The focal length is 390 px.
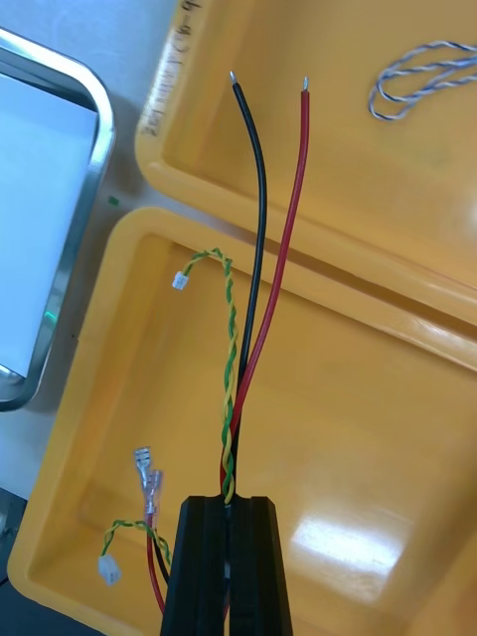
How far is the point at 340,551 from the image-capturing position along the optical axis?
32.5cm

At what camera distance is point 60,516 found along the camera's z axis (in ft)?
1.00

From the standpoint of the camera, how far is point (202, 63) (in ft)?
0.68

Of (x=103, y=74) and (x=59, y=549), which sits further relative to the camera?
(x=59, y=549)

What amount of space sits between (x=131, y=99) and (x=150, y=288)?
0.427 feet

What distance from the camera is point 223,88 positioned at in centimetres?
25.6

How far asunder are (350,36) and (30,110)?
220mm

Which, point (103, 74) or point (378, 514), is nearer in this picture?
point (103, 74)

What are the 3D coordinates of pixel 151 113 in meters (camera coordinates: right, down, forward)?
(-0.041, -0.106, 0.203)

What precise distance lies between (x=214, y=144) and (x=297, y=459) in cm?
24.3

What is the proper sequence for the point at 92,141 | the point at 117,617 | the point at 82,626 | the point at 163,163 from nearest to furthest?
the point at 163,163
the point at 92,141
the point at 117,617
the point at 82,626

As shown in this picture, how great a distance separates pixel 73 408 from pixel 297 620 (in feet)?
0.92

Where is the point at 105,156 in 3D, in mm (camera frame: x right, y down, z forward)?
(-79, -103, 248)

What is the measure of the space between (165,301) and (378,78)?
8.05 inches

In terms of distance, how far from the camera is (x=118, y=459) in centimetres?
33.3

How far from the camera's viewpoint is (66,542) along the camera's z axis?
32.4cm

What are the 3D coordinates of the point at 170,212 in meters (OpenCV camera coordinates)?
(-0.033, -0.058, 0.215)

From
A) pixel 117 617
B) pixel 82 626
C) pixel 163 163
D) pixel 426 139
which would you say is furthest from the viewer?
pixel 82 626

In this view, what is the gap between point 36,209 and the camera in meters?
0.29

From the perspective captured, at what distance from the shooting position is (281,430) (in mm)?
307

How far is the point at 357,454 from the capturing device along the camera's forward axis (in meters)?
0.30

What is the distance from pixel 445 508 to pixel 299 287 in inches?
9.04

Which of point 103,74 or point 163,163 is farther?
point 103,74
